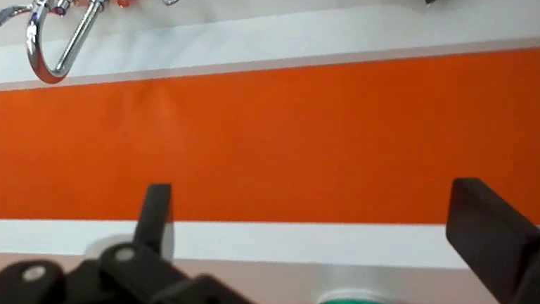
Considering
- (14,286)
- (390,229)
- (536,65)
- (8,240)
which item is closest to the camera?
(14,286)

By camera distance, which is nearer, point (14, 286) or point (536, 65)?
point (14, 286)

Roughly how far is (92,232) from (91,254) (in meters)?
0.019

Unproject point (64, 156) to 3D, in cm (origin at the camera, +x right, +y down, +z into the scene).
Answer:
(-29.0, 0.7, 70.1)

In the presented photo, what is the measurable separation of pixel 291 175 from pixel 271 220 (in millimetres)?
64

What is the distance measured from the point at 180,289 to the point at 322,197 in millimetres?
512

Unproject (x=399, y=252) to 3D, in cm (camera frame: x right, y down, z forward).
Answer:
(7.1, 5.6, 29.6)

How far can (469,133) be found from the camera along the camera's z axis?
2.051ft

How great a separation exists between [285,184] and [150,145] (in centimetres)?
19.9

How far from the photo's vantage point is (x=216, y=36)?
77.8 cm

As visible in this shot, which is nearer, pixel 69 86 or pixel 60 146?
pixel 60 146

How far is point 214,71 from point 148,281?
0.663 meters

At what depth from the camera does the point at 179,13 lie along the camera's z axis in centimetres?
79.0

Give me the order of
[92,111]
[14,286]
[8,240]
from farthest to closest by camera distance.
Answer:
[92,111], [8,240], [14,286]

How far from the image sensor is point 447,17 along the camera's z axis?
0.720m

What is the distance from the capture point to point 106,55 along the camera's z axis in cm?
79.8

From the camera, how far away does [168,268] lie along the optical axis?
11.0 cm

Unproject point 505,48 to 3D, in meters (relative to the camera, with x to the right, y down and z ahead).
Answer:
(0.296, -0.132, 0.689)

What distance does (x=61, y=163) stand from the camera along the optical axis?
695 mm

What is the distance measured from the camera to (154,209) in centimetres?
13.6

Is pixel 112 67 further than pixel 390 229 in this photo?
Yes

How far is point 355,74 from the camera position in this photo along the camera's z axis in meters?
0.707

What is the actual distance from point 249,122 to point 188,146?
0.088 metres
